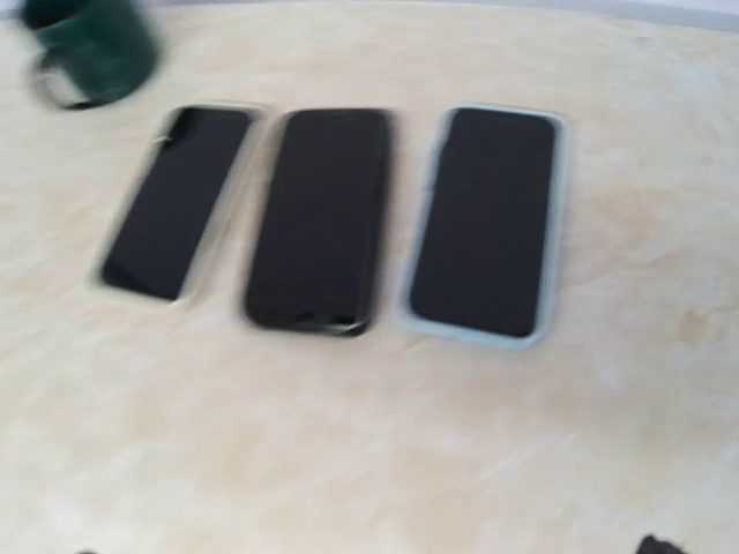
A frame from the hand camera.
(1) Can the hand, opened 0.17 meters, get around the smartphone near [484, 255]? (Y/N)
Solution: Y
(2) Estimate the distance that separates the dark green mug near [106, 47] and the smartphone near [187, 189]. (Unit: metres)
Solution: around 0.130 meters
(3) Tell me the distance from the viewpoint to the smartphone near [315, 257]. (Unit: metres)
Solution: around 0.323 meters
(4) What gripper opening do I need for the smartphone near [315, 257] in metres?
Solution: around 0.070 meters
